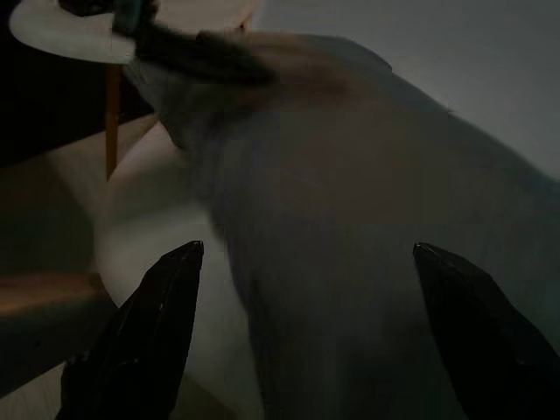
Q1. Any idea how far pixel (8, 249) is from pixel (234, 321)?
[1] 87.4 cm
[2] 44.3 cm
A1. 1

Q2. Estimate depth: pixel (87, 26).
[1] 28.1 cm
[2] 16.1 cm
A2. 2

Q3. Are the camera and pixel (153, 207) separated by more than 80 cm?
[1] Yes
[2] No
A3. 2

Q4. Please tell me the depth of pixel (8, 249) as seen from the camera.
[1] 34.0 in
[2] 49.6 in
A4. 1

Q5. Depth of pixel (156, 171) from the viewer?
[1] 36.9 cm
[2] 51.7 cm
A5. 1

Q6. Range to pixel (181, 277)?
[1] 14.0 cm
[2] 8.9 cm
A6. 2

